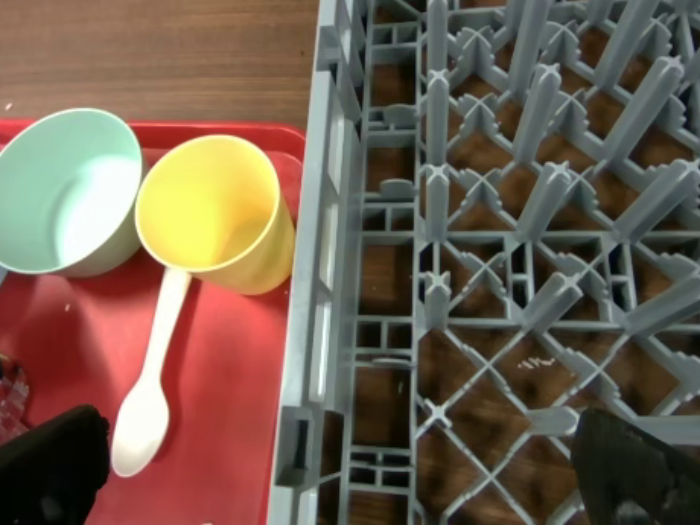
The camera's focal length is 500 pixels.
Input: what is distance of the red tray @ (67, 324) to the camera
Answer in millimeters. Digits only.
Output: 335
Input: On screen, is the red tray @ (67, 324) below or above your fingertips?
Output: above
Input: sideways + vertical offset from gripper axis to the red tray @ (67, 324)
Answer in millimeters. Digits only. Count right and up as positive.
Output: (-186, -114)
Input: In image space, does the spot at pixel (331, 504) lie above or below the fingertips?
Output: below
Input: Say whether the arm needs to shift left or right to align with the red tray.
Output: left
